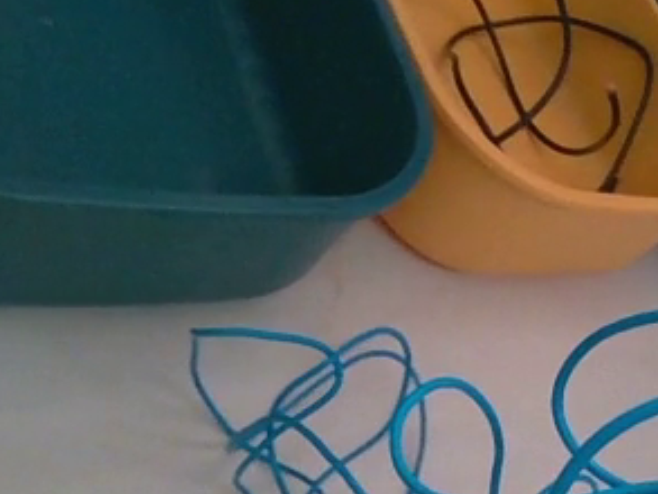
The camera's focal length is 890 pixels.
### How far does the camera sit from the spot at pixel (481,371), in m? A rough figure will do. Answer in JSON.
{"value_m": 0.31}

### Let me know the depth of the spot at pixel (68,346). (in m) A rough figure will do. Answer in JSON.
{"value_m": 0.25}

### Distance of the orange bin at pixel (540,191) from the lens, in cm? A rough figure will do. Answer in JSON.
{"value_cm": 28}

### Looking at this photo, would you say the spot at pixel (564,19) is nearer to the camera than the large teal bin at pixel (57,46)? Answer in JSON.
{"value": false}

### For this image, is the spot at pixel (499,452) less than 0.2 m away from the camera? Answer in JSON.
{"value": false}

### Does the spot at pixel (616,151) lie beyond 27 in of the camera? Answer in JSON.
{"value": false}

